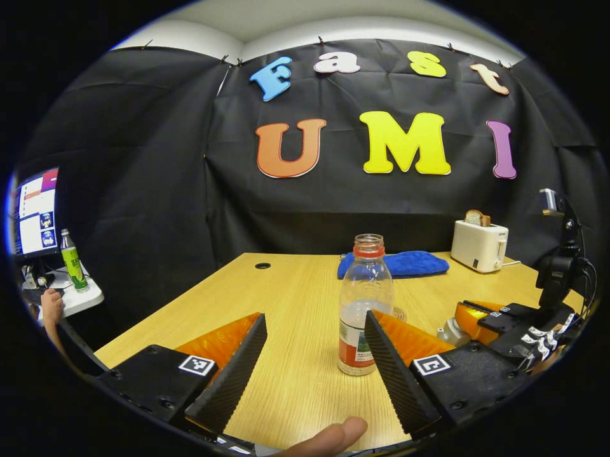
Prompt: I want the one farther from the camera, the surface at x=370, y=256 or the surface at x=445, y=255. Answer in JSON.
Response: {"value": "surface at x=445, y=255"}

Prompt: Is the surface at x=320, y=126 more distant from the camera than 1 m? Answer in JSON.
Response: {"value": false}

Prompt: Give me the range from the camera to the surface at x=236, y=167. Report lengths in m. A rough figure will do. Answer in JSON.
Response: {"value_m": 0.75}

